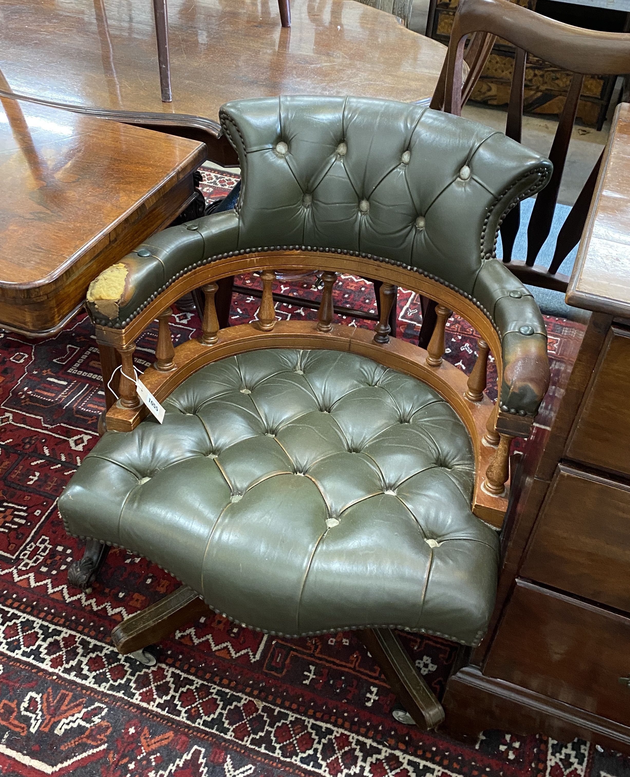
<question>Measure the straight-line distance from the wooden chair frame near (x=313, y=339) to the surface at (x=544, y=522).
(A) 49 cm (B) 27 cm</question>
<answer>A</answer>
<question>Estimate depth: the carved wooden foot near (x=403, y=677).
(A) 144 cm (B) 73 cm</question>
<answer>A</answer>
<question>What's the distance from my viewpoint to the green leather swivel desk chair near (x=325, y=400)?
(A) 303 cm (B) 147 cm (C) 436 cm (D) 211 cm</question>
<answer>B</answer>
<question>What depth would a depth sensor at the camera report for the chair swivel base?
(A) 79 cm (B) 146 cm (C) 269 cm (D) 43 cm</question>
<answer>B</answer>
<question>Distance from camera to the surface at (x=126, y=472): does it exceed 100 cm?
(A) Yes (B) No</question>
<answer>A</answer>
<question>Compute the depth of the white auction lot tag near (x=140, y=393) in camera coordinates.
(A) 136 cm (B) 276 cm</question>
<answer>A</answer>
<question>distance camera the wooden chair frame near (x=313, y=339)
(A) 154 cm (B) 254 cm</question>
<answer>A</answer>
